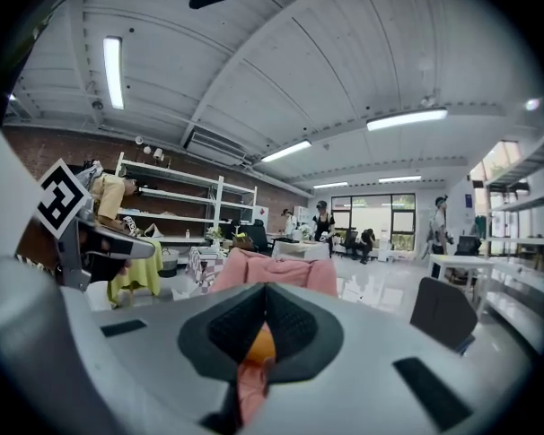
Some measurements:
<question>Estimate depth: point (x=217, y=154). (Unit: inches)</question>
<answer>Roughly 111.3 inches.</answer>
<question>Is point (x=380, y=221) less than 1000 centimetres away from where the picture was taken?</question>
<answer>yes</answer>
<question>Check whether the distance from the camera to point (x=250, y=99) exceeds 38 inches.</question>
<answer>yes</answer>
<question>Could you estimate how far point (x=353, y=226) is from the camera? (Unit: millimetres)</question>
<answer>4985 millimetres.</answer>
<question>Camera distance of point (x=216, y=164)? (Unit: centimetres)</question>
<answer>Estimated at 318.5 centimetres.</answer>
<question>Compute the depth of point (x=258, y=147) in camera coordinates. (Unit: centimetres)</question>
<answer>307.8 centimetres.</answer>
